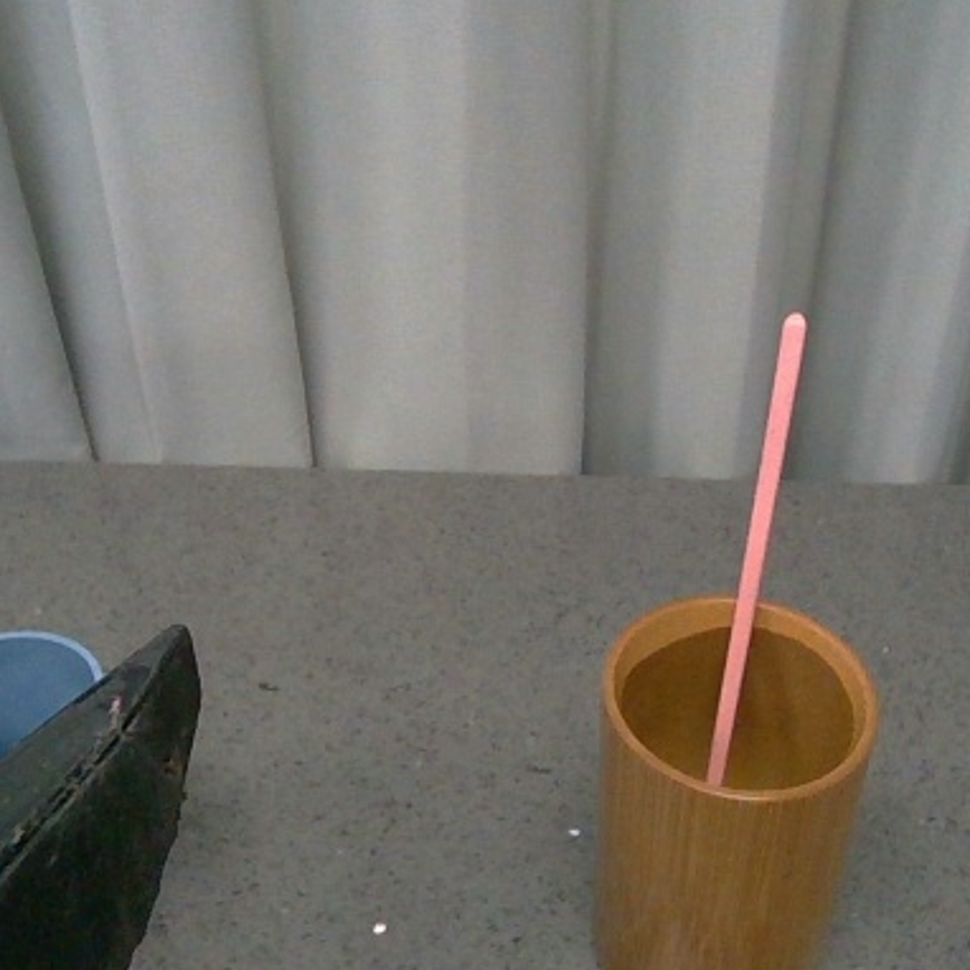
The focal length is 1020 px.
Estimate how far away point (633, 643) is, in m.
0.317
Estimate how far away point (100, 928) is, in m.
0.081
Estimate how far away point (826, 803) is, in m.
0.274
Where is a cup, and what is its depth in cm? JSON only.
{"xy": [719, 877], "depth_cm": 28.7}
